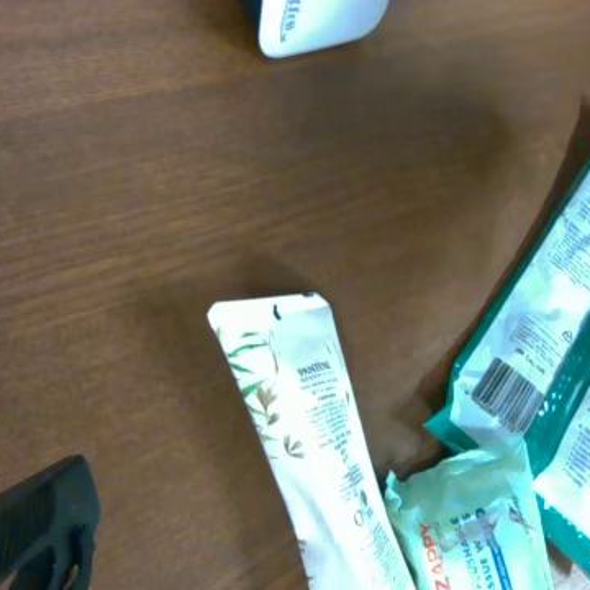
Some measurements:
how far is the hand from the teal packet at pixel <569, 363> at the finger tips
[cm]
25.3cm
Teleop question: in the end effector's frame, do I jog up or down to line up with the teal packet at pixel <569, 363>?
down
